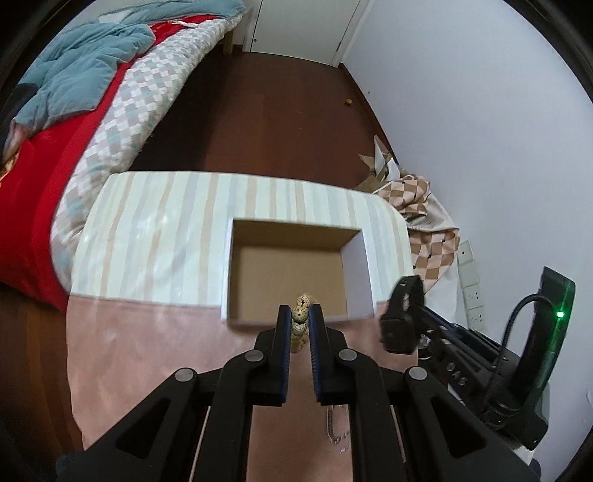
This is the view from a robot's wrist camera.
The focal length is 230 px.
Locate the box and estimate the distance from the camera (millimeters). column 292, row 274, 328 mm
